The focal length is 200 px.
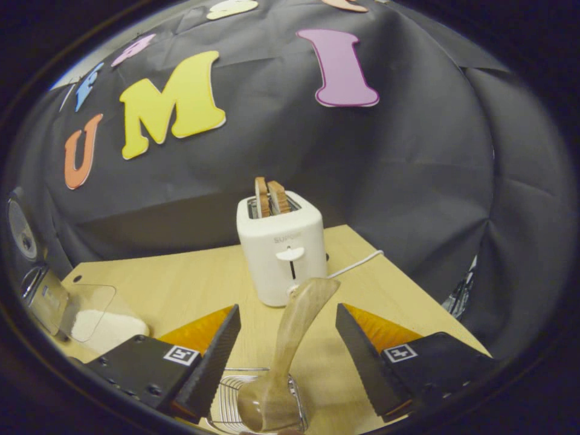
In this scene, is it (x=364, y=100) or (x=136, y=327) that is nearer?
(x=136, y=327)

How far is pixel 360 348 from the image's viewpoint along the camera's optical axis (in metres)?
0.081

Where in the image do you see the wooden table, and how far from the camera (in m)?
(190, 284), 0.371 m

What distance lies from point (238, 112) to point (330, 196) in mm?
323

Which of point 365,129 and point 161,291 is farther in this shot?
point 365,129

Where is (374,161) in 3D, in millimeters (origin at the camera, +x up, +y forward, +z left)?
(162, 448, -211)

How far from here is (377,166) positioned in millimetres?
453

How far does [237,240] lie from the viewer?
53.7cm

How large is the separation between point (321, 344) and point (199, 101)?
601 millimetres

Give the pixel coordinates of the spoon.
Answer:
(287, 356)

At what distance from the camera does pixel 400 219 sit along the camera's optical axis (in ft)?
1.599

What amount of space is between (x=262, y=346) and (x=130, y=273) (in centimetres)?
48.0

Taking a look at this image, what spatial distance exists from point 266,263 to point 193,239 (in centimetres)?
36.2

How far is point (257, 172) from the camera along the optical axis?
449mm

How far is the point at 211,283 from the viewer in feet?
1.220

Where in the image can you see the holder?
(230,400)

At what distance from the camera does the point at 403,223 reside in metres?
0.486

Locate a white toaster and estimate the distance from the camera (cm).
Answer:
(281, 246), 25.1 cm

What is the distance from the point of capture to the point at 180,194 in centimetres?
46.1

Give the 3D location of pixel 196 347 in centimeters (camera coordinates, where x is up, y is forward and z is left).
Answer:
(-7.4, 7.1, 4.8)

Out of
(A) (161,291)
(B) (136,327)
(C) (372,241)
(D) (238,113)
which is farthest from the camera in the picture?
(C) (372,241)
